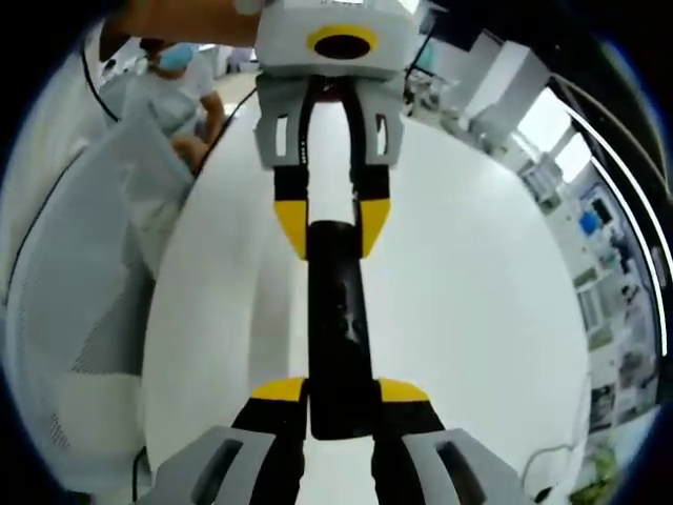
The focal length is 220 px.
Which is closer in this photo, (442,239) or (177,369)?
(177,369)

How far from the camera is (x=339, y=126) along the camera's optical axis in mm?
450

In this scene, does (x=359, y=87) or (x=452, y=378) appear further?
(x=452, y=378)

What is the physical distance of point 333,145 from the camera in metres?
0.403

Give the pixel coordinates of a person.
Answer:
(174, 75)

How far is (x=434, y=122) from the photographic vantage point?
1682 millimetres

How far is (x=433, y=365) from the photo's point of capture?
25.2 cm

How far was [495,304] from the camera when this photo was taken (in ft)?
1.078

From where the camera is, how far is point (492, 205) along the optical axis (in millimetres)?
487

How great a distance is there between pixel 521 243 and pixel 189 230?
72.8 centimetres

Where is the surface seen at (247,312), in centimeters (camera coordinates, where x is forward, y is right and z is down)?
(22.5, -9.9, 4.9)

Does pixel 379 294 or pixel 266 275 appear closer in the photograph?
pixel 266 275

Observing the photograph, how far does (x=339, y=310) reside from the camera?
0.130 meters

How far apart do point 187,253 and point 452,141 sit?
836 millimetres

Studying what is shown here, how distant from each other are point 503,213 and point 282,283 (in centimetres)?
61.0

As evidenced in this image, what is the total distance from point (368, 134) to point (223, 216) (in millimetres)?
229

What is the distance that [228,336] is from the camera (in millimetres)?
207

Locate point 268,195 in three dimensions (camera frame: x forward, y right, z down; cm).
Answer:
(30.3, -10.2, -10.7)
